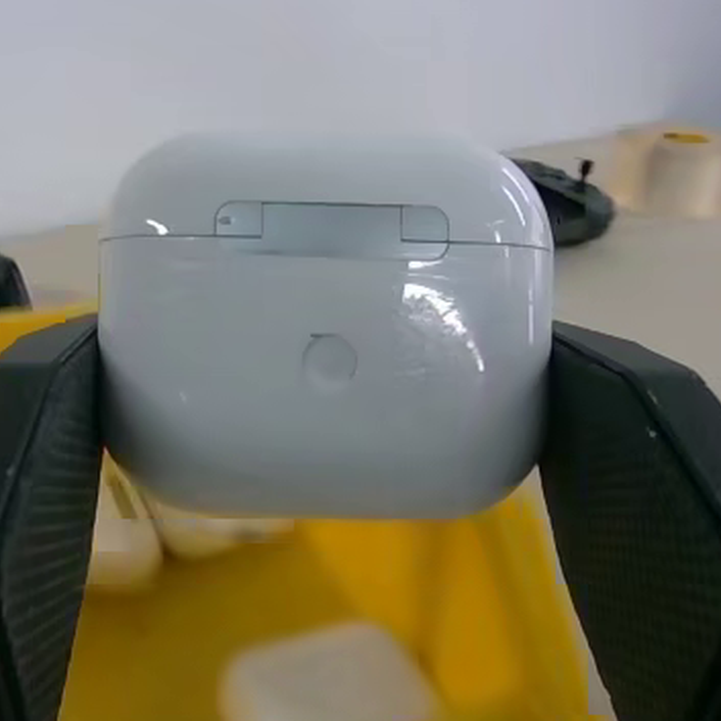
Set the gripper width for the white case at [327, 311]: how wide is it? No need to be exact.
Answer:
0.05m
